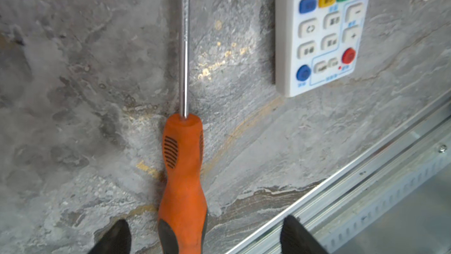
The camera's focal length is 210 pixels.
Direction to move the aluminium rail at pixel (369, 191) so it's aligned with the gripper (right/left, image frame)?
left
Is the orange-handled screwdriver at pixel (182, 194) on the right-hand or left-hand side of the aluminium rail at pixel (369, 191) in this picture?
left
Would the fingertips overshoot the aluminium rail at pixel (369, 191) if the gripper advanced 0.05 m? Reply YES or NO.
NO
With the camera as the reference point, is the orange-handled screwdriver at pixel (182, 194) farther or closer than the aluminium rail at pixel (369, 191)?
closer
